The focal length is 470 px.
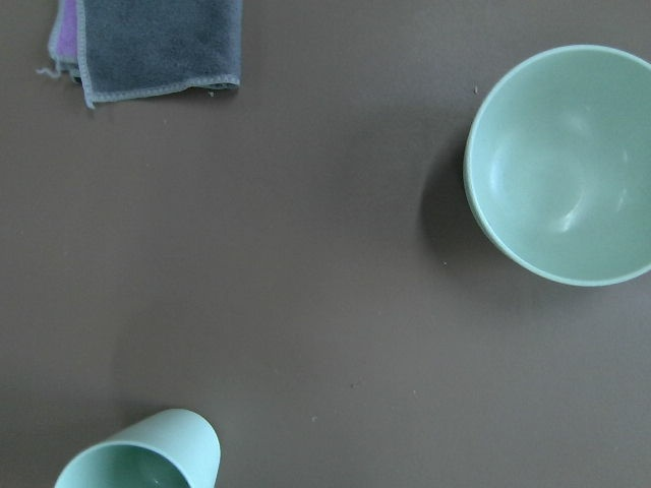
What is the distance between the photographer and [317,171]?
319 millimetres

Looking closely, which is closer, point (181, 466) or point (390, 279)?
point (181, 466)

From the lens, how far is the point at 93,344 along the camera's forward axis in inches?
12.48

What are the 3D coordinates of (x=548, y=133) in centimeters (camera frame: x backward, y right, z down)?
(-30.6, 14.4, -7.1)

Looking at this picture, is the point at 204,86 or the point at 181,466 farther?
the point at 204,86

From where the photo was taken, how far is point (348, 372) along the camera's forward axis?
314 mm

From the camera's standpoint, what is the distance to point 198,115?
32.2cm

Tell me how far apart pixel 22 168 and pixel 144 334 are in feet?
0.467

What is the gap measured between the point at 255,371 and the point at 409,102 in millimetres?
210

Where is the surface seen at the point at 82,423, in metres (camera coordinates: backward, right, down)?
(-0.315, -0.164, 0.122)

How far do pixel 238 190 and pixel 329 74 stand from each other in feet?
0.330

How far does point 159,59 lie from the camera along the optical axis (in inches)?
12.36

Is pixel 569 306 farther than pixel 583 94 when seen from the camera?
Yes

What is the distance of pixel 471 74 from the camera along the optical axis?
0.320 metres

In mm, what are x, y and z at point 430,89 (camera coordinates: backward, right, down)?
(-320, 71, -104)

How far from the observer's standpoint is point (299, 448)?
1.027 ft

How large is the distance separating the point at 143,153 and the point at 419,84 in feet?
0.636

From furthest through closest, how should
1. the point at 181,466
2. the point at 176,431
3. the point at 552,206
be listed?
the point at 552,206
the point at 176,431
the point at 181,466

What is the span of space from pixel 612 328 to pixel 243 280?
24.9 cm

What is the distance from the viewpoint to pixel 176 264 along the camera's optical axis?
0.318m

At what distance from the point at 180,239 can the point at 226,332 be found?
7.1cm

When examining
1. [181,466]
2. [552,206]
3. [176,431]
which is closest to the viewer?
[181,466]

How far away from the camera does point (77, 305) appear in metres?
0.318
